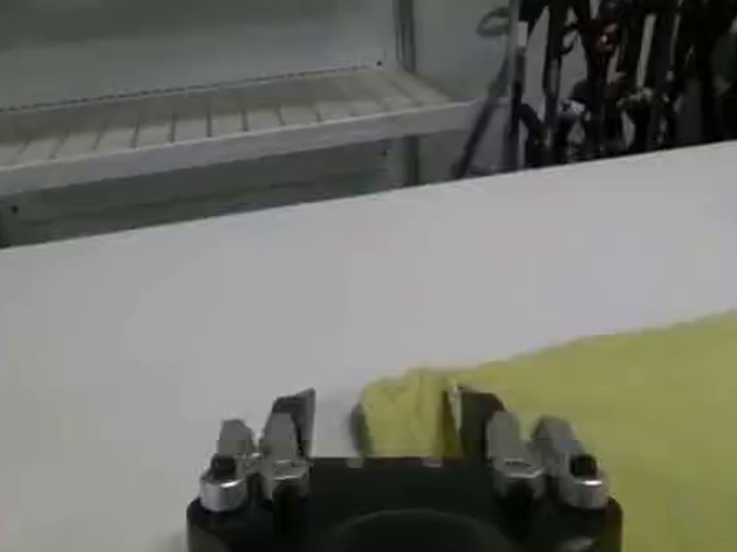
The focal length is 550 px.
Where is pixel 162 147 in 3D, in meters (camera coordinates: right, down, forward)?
(-0.303, -0.189, 0.790)

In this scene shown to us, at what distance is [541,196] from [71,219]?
104.1cm

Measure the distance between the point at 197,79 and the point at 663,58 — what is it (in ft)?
3.105

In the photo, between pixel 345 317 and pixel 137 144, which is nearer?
pixel 345 317

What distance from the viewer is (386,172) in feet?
4.145

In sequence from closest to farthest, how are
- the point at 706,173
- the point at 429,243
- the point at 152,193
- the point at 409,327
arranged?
the point at 409,327
the point at 429,243
the point at 706,173
the point at 152,193

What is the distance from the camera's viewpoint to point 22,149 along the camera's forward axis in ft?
2.707

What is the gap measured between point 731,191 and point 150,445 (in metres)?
0.420

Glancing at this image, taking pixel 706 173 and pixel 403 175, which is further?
pixel 403 175

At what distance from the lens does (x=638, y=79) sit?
1.140m

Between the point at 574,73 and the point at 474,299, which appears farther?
the point at 574,73

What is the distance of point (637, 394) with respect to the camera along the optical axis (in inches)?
9.14

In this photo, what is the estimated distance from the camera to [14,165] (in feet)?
2.505

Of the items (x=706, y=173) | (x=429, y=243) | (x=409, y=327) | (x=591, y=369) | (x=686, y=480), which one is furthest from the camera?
(x=706, y=173)

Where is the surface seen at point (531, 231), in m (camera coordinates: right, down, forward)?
(0.108, -0.030, 0.365)

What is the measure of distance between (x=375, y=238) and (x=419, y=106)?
2.055 feet

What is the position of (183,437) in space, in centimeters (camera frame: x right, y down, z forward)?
(-7.7, 6.7, 22.4)

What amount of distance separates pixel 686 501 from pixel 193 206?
3.726 ft

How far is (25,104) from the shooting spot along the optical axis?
102.9cm

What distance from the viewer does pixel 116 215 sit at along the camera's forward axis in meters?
1.146

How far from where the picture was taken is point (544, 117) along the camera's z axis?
103.9 centimetres

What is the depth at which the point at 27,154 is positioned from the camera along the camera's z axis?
80.6 cm

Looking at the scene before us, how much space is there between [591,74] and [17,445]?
0.993 m
